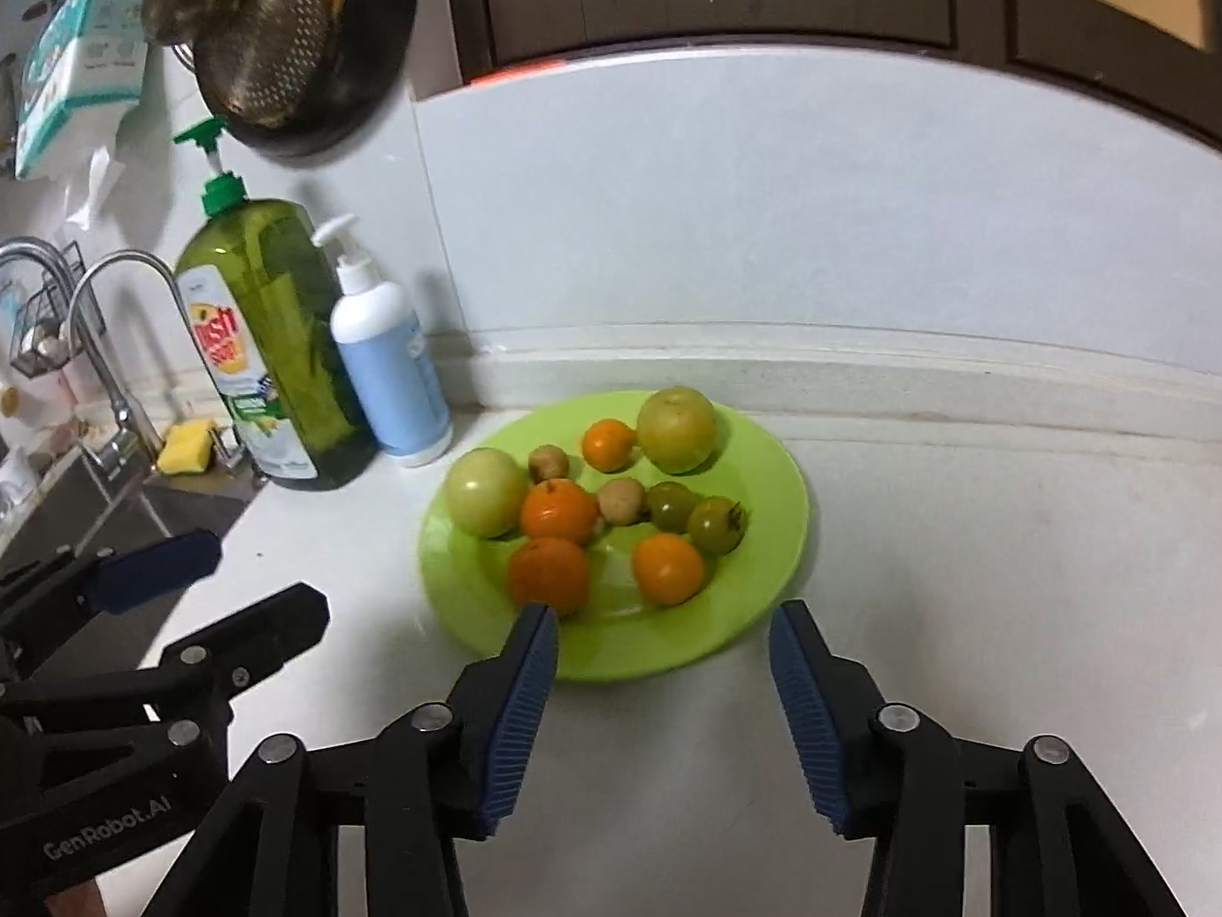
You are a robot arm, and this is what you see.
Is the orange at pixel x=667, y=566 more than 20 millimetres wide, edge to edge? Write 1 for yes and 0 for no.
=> 1
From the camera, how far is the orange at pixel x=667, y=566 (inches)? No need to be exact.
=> Looks like 10 inches.
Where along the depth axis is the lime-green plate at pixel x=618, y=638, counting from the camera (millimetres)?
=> Around 242 millimetres.
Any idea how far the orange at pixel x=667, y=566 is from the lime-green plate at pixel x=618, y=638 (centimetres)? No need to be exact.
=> Close to 4 centimetres.
